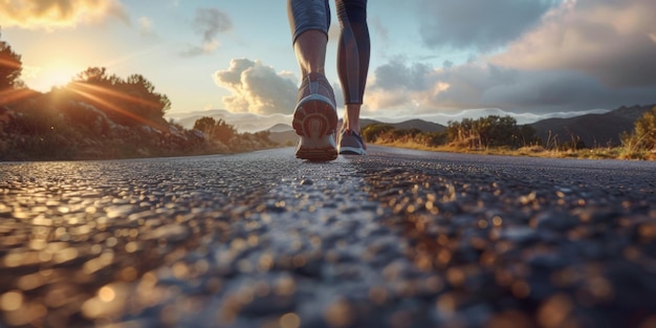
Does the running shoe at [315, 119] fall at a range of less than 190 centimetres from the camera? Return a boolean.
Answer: True
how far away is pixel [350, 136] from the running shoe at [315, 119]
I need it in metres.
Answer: 0.398 metres
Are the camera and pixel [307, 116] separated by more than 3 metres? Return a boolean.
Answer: False
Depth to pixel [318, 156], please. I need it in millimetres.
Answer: Roughly 1178 millimetres from the viewpoint.
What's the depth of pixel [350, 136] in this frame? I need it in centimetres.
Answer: Pixel [350, 136] sits about 148.6 centimetres away.
